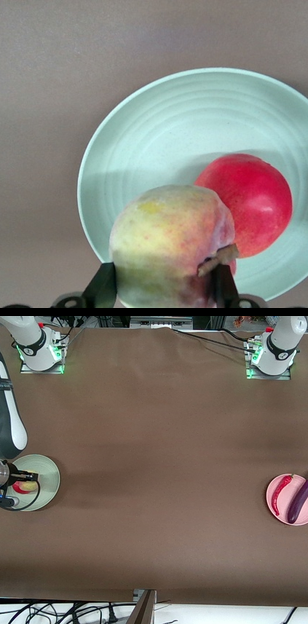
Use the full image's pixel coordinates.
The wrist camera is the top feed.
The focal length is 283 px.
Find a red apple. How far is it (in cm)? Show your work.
Location: (253, 201)
Endpoints: (224, 155), (275, 240)
Size in pixels = sqrt((275 - 224)^2 + (240 - 155)^2) = 99 px
True size: about 7.1 cm
Depth = focal length * true size / size in pixels = 283 * 7.1 / 99 = 20.3 cm
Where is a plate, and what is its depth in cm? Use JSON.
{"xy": [191, 119], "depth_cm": 23.2}
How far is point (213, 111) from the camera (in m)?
0.228
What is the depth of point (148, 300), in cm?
13.9
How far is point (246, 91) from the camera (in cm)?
21.6
